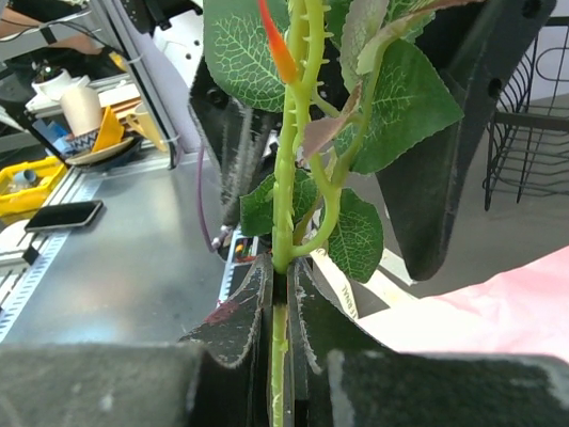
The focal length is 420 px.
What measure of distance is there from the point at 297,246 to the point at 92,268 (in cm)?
66.3

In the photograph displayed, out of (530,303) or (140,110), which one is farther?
(140,110)

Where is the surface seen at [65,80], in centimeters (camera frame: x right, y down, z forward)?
(-62.7, -38.1, 119.6)

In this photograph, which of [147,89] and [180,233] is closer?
[180,233]

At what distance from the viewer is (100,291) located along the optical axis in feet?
2.140

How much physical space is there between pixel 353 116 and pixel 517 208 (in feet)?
1.732

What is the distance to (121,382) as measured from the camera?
0.105ft

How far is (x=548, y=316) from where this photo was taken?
425 mm

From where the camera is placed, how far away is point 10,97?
1601 mm

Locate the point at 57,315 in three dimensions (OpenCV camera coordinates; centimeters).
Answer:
(-34.4, 15.4, 63.8)

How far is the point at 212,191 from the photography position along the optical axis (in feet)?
2.537

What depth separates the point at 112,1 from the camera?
0.682 m

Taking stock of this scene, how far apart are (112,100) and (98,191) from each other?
247 millimetres

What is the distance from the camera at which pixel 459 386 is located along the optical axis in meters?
0.032

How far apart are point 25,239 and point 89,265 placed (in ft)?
0.672

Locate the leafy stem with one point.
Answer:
(295, 149)

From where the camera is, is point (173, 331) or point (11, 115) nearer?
point (173, 331)

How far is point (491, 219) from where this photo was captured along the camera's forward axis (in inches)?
21.84
